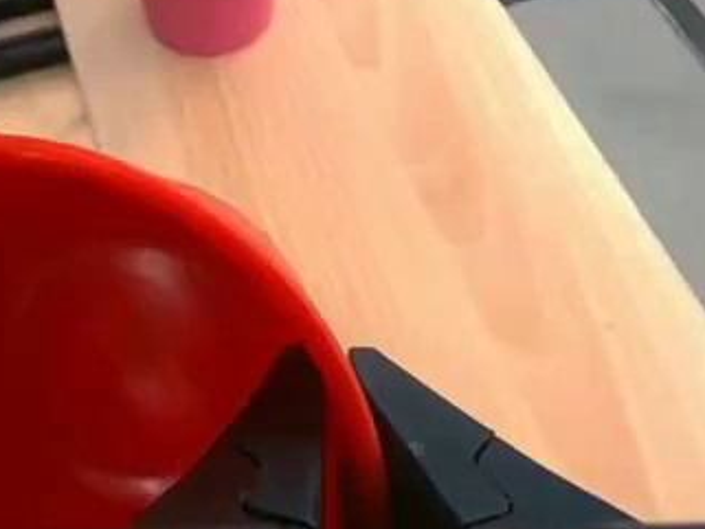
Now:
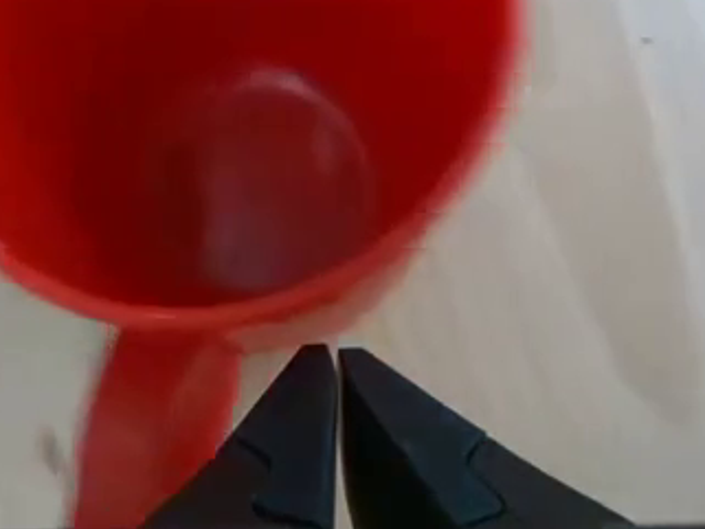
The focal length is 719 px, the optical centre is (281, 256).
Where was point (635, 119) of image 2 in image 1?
[606, 379]
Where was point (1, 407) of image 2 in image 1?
out of view
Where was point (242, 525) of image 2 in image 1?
on the gripper
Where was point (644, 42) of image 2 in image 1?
[606, 323]
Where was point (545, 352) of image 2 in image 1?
out of view
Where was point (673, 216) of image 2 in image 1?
[640, 452]
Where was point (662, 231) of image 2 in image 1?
[633, 463]
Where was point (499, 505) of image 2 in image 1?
on the gripper
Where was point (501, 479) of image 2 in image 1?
on the gripper
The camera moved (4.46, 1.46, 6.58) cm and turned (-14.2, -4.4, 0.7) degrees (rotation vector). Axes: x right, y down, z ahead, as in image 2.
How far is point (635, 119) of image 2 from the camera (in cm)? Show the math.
In image 1: (606, 379)
Lens distortion: small
With the camera's turn undone = (606, 379) rotated by (14.2, 4.4, -0.7) degrees = (672, 196)
Parallax in y = 196 - 119 = 77 px
Pixels from centre = 196 - 256 = -60 px
Depth = (focal length · move down - pixels from centre · move ahead) / parallax = (719 · 1.46 - (-60) · 6.58) / 77 = (1049.74 - (-394.8)) / 77 = 1444.54 / 77 = 18.8 cm
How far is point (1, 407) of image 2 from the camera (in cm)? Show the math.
In image 1: out of view, so can't triangulate
Depth ≈ 32.7 cm
